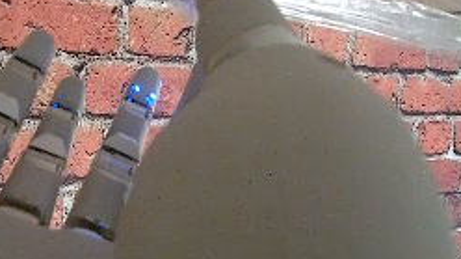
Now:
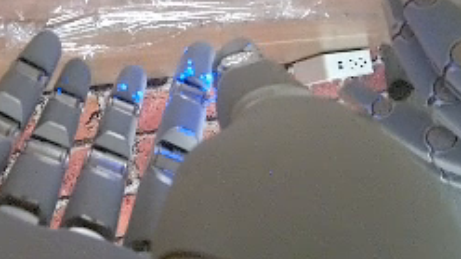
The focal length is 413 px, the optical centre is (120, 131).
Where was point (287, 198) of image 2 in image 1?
moved
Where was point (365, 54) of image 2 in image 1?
out of view
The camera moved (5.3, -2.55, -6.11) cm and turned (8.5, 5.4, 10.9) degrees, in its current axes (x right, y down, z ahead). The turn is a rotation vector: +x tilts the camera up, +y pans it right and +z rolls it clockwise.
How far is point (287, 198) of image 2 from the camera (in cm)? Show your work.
In image 1: it moved, so can't triangulate
Depth by eye ≈ 5.0 cm
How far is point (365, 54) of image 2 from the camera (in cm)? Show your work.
In image 1: out of view, so can't triangulate
Depth by eye ≈ 78.0 cm
